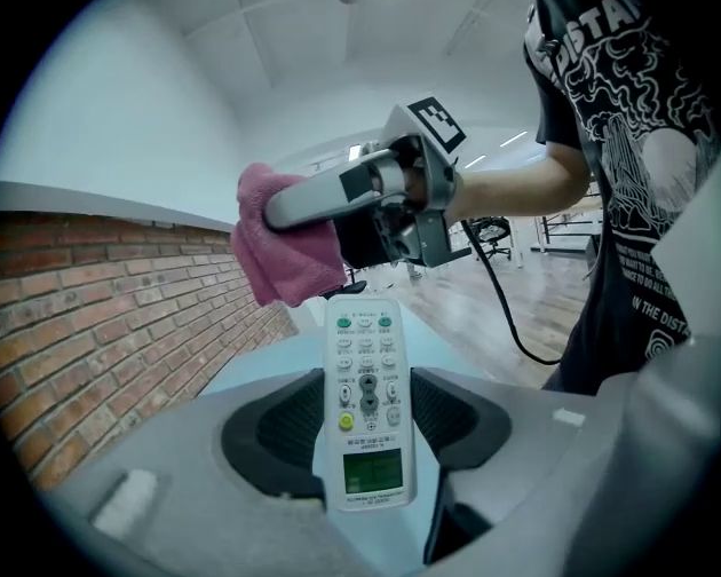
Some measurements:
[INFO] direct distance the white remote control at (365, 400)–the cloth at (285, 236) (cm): 11.3
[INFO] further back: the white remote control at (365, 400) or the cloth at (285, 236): cloth
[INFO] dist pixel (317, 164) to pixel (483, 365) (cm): 414.6
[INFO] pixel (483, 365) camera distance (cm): 97.9
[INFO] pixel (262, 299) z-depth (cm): 11.9
